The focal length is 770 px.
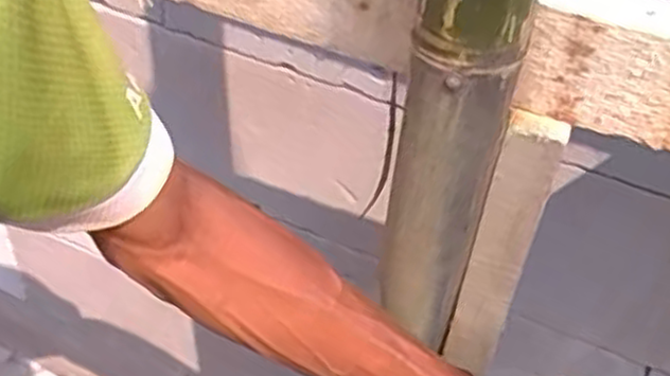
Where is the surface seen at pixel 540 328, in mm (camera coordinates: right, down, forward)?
(222, 154, 824)

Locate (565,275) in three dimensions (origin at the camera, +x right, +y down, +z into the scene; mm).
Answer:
(235, 92, 783)

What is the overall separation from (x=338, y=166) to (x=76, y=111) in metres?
0.535

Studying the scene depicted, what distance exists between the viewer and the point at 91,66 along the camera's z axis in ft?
1.078

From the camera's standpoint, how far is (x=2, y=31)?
27.3cm

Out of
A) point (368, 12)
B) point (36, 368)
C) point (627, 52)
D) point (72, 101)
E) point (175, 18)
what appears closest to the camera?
point (72, 101)

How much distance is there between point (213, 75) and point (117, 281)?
0.439 m

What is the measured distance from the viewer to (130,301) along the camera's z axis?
116.0 centimetres

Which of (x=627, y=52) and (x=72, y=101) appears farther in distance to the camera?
(x=627, y=52)

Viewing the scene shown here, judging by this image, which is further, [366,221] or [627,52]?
[366,221]

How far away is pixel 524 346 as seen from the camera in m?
0.841

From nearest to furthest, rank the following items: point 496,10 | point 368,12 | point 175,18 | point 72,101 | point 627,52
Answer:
point 72,101 → point 496,10 → point 627,52 → point 368,12 → point 175,18

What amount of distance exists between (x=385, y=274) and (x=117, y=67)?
0.238m

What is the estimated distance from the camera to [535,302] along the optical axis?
814mm

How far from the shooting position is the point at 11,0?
272 millimetres

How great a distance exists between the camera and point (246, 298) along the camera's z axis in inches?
17.20

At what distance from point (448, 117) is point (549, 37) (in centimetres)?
7.1

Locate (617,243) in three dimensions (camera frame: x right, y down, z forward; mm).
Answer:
(269, 54, 734)

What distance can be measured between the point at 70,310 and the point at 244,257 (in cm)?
93.8

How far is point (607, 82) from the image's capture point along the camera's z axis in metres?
0.422

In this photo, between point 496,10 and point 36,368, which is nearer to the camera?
point 496,10

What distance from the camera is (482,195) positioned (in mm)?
458

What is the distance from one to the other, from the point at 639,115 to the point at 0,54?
0.317 meters
